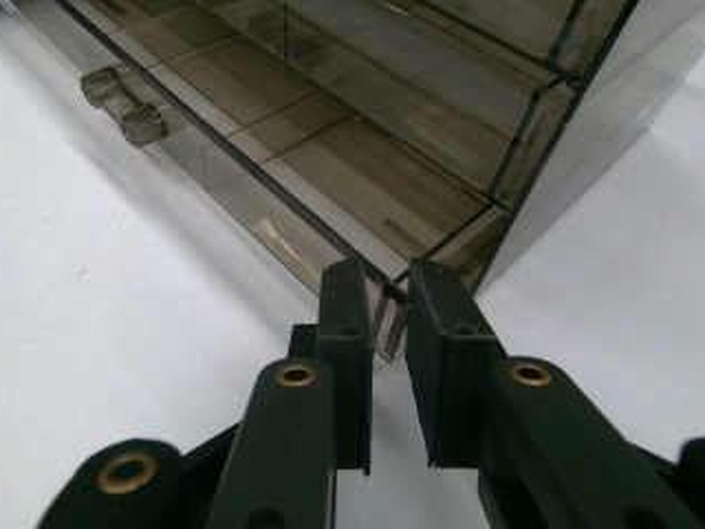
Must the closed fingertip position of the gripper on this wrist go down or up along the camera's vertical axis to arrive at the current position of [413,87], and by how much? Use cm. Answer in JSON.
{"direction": "up", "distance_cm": 4.8}

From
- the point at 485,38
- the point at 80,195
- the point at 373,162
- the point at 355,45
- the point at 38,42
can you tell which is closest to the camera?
the point at 485,38

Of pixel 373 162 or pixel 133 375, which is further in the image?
pixel 373 162

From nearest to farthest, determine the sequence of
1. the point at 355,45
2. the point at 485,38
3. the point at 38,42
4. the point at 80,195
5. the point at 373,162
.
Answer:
the point at 485,38 → the point at 355,45 → the point at 80,195 → the point at 373,162 → the point at 38,42

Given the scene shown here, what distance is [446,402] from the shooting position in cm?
7.3

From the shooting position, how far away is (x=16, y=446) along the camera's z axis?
10.6 centimetres

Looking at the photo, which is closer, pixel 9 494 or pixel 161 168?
pixel 9 494

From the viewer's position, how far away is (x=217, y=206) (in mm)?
154

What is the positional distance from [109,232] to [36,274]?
0.022 meters

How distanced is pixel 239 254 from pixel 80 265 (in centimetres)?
4.5

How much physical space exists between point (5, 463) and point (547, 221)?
0.155 meters

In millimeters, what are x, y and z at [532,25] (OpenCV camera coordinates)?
(32, -42, 84)

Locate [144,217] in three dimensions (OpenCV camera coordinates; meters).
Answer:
(-0.065, -0.015, 0.148)

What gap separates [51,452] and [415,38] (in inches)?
4.81

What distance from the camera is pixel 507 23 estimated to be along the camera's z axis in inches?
3.43

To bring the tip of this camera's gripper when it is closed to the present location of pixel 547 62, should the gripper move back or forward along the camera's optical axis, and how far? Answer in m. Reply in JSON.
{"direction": "back", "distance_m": 0.027}

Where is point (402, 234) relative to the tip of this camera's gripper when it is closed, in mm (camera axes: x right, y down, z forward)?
(9, -16, 40)

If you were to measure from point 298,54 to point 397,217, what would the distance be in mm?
59

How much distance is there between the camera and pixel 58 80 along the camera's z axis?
183 millimetres

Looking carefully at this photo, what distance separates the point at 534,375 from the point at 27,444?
0.110 meters

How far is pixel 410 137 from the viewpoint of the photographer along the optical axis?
4.34 inches

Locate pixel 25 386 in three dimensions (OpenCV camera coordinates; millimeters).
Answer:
(-79, 30, 114)

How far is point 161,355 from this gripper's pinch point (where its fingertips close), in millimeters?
60

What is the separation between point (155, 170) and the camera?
16.0 centimetres

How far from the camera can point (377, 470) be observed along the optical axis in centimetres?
11.1

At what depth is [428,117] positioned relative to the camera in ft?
0.370

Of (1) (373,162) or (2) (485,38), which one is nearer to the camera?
(2) (485,38)
